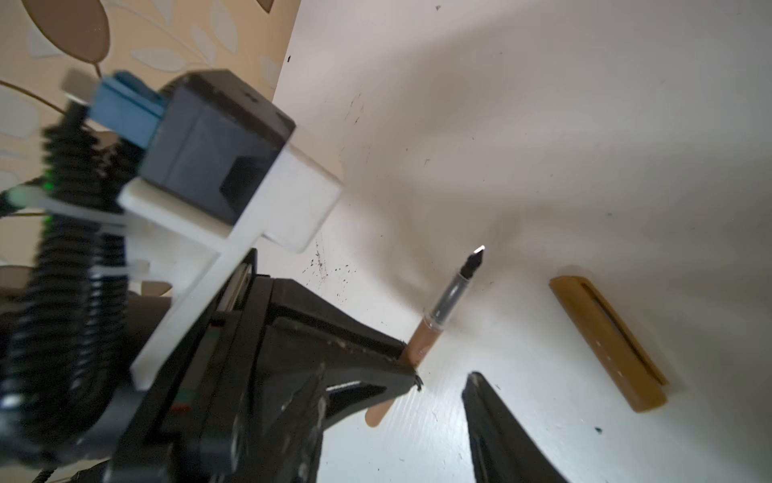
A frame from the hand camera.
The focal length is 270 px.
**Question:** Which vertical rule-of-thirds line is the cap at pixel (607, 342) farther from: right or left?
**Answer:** left

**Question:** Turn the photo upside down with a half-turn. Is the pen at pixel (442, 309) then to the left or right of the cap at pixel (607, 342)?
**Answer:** right

